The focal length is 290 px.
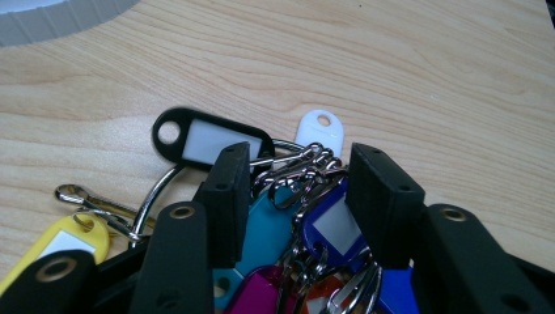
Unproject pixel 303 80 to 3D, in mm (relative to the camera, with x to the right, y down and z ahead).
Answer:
(14, -40, 148)

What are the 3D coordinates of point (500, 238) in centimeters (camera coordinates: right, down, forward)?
(10.5, 3.8, 13.2)

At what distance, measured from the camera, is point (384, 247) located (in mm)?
73

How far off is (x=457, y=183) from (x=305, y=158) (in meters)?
0.09

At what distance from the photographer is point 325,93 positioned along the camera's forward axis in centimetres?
14.8

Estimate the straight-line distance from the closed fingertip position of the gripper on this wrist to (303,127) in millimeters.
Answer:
31

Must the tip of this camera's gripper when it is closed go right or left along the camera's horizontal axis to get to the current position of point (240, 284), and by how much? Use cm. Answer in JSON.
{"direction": "left", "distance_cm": 2.0}

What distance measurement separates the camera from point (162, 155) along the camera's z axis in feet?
0.37

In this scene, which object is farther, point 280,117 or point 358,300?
point 280,117

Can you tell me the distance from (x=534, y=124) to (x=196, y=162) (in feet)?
0.65

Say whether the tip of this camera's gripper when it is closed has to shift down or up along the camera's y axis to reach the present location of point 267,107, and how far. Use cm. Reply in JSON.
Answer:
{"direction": "up", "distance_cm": 3.0}

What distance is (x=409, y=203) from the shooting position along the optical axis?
0.07 m

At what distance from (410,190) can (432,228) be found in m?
0.01

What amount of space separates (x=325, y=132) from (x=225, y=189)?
0.08m

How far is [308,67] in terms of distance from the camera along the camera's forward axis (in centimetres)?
15.3

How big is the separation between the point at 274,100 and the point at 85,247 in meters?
0.10

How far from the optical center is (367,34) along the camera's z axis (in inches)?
6.87

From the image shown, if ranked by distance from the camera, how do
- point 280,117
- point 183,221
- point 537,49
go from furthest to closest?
1. point 537,49
2. point 280,117
3. point 183,221

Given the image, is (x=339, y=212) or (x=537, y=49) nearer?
(x=339, y=212)

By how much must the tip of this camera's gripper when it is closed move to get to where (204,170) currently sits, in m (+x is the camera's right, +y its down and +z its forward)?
(-0.038, -0.001, 0.002)

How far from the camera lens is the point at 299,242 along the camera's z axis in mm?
90

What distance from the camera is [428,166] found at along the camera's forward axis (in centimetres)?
14.1

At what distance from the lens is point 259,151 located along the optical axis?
10.5 cm

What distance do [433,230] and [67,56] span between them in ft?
0.51

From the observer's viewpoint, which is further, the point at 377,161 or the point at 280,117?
the point at 280,117

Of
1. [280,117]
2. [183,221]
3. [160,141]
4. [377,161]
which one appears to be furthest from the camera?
[280,117]

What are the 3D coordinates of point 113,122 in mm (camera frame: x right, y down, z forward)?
(-68, -14, 118)
